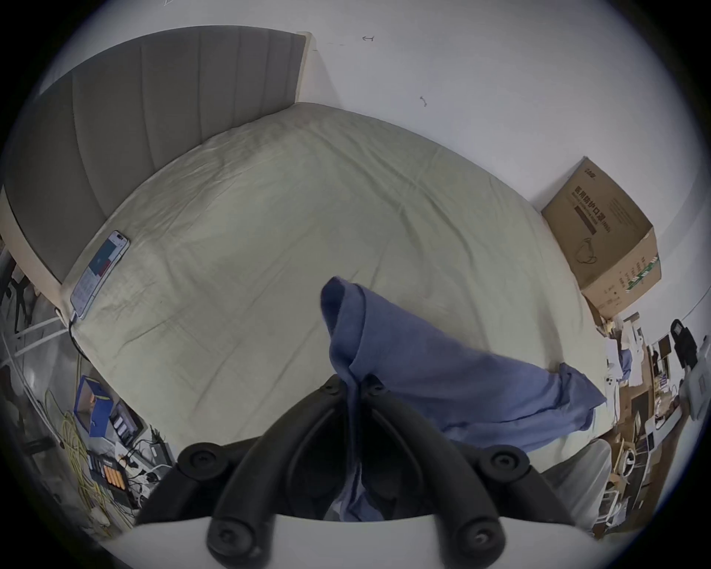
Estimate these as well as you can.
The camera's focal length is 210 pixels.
Input: How far back from the lens is the point at x=197, y=298 (mm)?
Output: Roughly 199 mm from the viewpoint.
Input: How far back from the lens is the point at x=449, y=282 (mm)?
Output: Roughly 314 mm from the viewpoint.
Input: How far back from the lens is the point at x=417, y=247 (mm)?
Output: Roughly 335 mm from the viewpoint.
Input: How far back from the lens is the point at x=246, y=164 (mm)?
Output: Roughly 353 mm from the viewpoint.
Input: How far back from the lens is the point at x=253, y=333 (mm)?
Output: Roughly 201 mm from the viewpoint.
Input: How far back from the lens is the point at x=213, y=285 (mm)?
Output: Roughly 214 mm from the viewpoint.
Input: What's the depth of the point at x=237, y=204 in this frame (mm)?
Output: That's 289 mm.
Input: Judging from the image, how far is the point at x=449, y=282 from the point at x=197, y=298 (mm)?
Output: The distance is about 352 mm.
